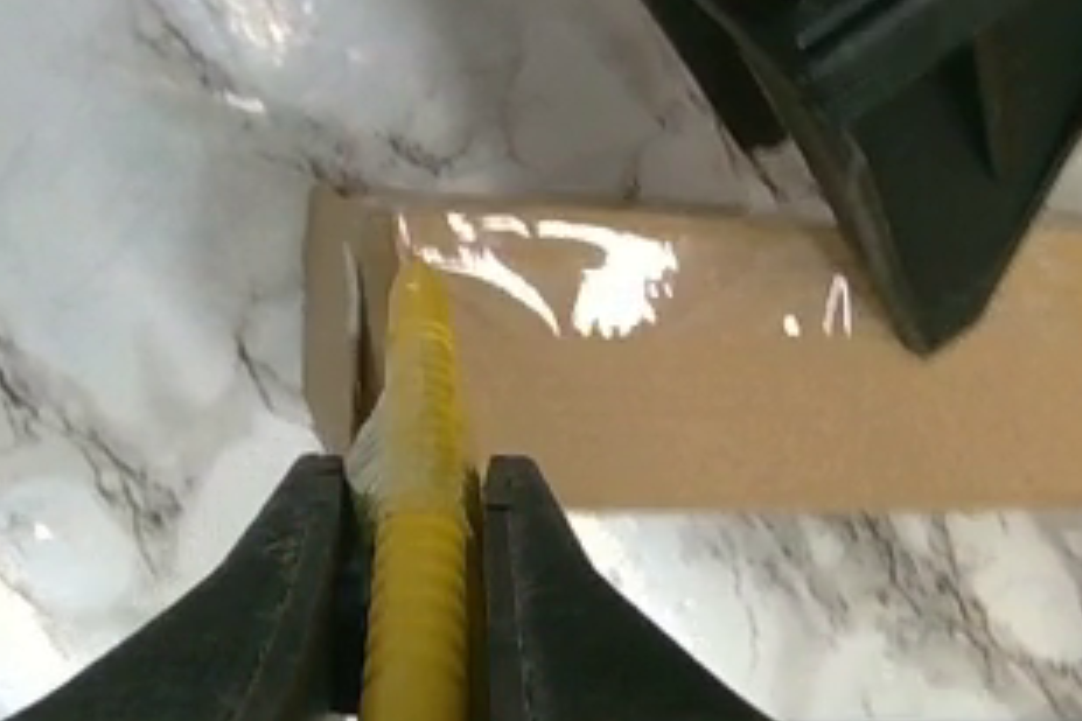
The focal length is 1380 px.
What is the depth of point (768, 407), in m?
0.229
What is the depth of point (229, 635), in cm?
9.6
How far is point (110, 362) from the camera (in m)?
0.302
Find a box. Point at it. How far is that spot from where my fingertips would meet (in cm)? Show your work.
Where the fingertips would meet: pixel (422, 487), depth ≈ 14.9 cm
Box: pixel (684, 358), depth ≈ 22.2 cm
Ahead = object depth - fingertip depth = 22.2 - 14.9 = 7.3 cm
Right of the fingertips ≈ 3.9 cm
Down from the fingertips ≈ -1.1 cm
Straight-line distance = √(ahead² + right² + down²) = √(7.3² + 3.9² + (-1.1)²) = 8.3 cm
